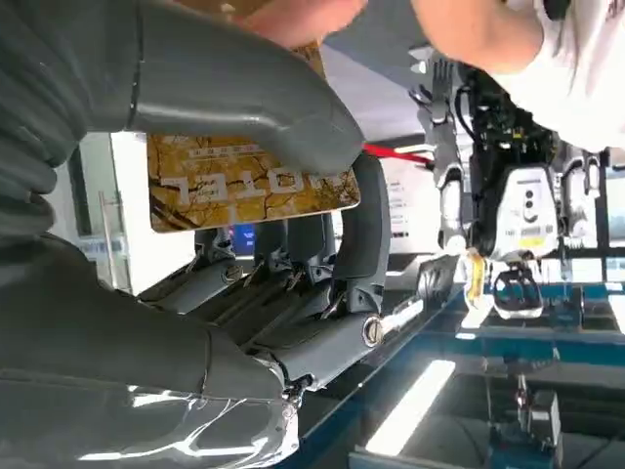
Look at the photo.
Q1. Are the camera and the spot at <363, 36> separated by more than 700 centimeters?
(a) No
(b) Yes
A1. a

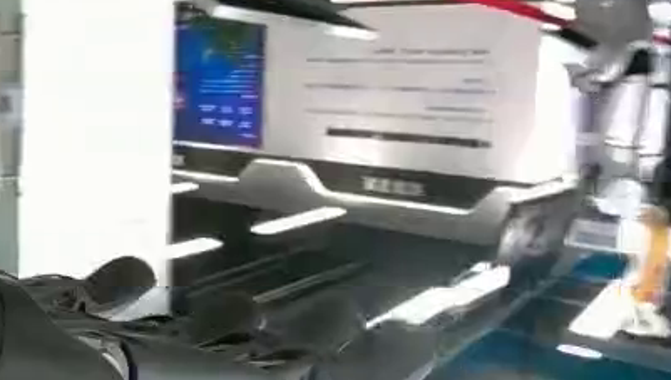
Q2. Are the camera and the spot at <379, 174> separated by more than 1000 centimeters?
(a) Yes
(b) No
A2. b

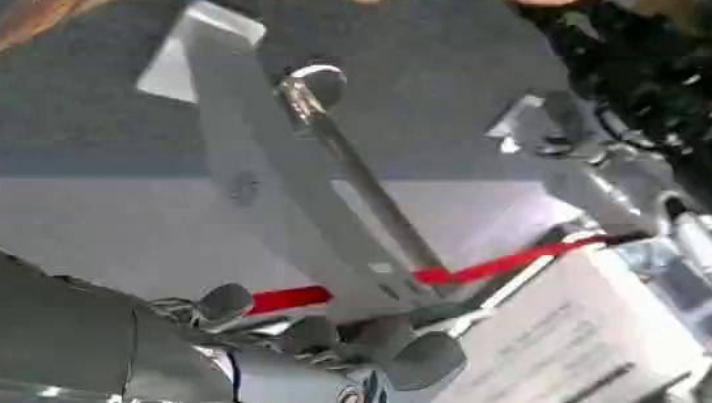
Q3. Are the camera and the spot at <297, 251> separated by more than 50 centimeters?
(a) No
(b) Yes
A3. b

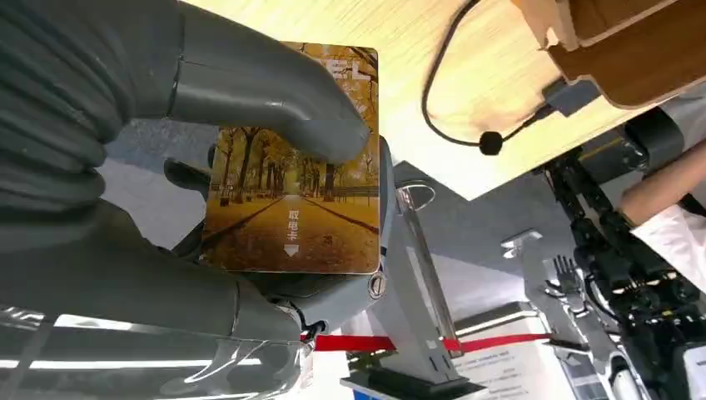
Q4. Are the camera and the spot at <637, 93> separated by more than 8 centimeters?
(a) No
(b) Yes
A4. b

